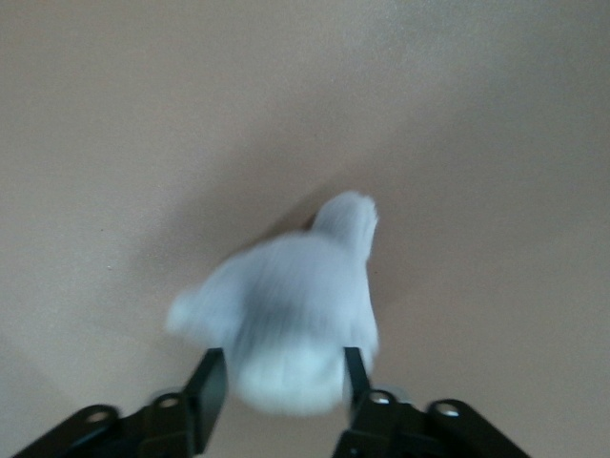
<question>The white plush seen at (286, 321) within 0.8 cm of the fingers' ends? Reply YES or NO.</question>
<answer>NO</answer>
